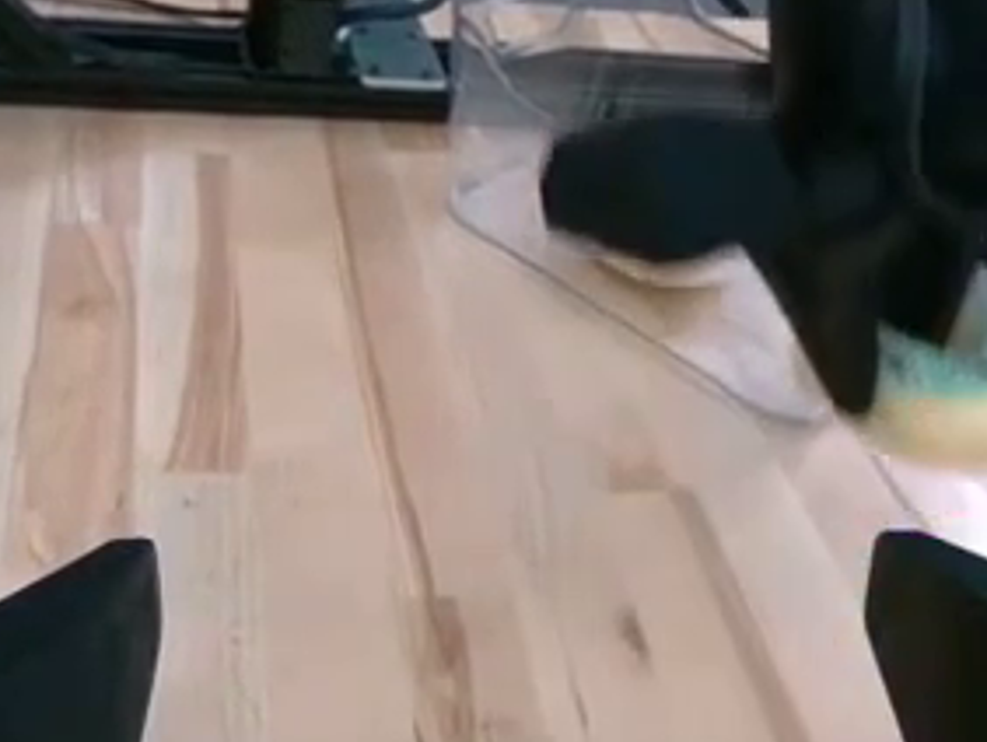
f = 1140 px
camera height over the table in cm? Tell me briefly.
The camera is at 31.5 centimeters.
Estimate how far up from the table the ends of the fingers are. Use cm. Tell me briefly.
I'd estimate 23.1 centimeters.
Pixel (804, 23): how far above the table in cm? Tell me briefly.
Its height is 21.2 centimeters.
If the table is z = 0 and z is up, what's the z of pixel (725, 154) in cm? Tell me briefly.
Its height is 19.3 centimeters.
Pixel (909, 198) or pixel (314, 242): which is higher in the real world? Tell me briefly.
It's pixel (909, 198).
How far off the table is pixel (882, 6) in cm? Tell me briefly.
It's 22.4 centimeters up.
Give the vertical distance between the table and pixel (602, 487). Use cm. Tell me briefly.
Its height is 0.0 centimeters.
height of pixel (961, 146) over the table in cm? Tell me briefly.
Its height is 19.9 centimeters.
